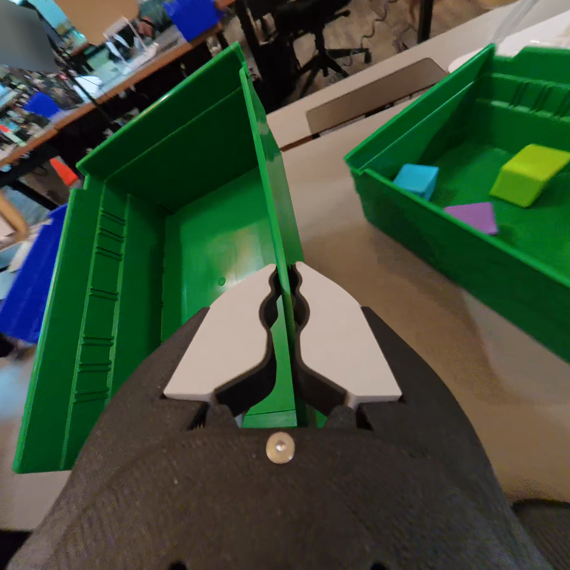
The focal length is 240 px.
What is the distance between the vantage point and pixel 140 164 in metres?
0.258

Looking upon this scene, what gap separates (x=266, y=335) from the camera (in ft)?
0.268

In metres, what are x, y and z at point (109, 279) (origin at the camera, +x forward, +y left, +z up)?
(0.239, 0.176, 0.006)

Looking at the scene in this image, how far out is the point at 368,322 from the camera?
87 millimetres

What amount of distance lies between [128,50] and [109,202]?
1981mm

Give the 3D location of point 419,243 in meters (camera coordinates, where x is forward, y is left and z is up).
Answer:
(0.268, -0.151, 0.046)

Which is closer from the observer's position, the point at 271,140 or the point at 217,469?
the point at 217,469

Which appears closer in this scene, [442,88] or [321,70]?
[442,88]

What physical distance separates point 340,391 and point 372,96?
60.4 centimetres

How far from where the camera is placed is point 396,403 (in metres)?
0.062

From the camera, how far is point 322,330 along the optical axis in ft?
0.276

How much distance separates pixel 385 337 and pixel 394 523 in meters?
0.049

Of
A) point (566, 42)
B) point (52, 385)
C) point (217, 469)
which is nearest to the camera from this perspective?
point (217, 469)

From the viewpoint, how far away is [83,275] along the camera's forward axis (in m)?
0.222

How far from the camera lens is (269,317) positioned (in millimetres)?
104

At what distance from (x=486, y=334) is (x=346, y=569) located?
275mm

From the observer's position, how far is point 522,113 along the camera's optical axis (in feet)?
0.931

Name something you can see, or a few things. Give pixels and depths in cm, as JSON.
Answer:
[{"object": "lime block", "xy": [530, 174], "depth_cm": 24.4}, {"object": "empty green bin", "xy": [197, 172], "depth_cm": 27.6}, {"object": "cyan block", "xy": [416, 180], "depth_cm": 29.0}, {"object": "pale tabletop", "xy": [354, 277], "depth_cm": 31.2}, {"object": "purple block", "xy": [473, 217], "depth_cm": 24.4}, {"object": "blue container", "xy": [27, 287], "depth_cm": 46.2}]
